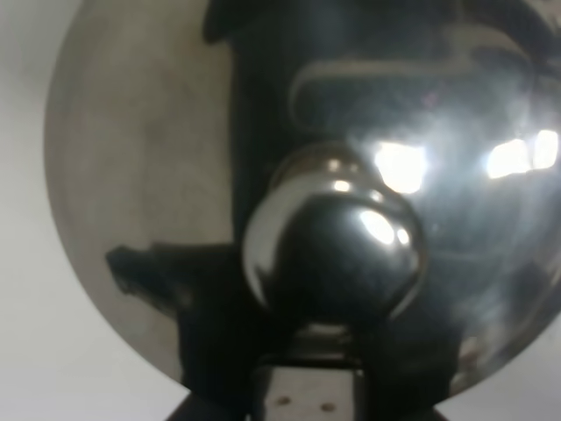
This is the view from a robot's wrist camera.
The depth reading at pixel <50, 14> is 25.9 centimeters.
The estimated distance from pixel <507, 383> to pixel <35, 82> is 29.1 centimeters.
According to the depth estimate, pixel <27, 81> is 27.5 centimeters from the camera.
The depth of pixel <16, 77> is 27.7 centimeters.
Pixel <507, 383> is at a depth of 28.4 centimeters.
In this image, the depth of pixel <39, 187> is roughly 29.7 centimeters.
